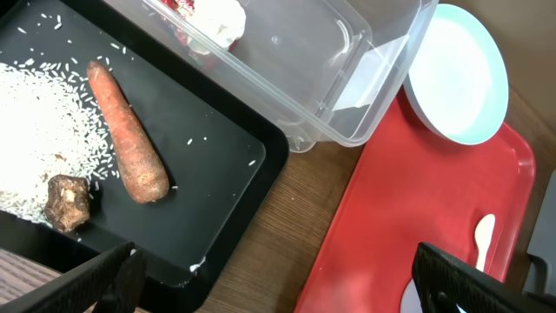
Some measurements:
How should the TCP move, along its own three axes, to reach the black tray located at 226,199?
5.2 centimeters to the left; 9.2 centimeters down; 16.6 centimeters forward
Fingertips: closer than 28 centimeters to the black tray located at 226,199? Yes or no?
Yes
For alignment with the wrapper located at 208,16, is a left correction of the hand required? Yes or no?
Yes
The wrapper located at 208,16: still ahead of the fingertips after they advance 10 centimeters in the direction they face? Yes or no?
Yes
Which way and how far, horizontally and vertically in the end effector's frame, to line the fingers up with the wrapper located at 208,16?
5.8 centimeters to the left; 7.5 centimeters up
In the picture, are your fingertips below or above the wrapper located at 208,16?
Below
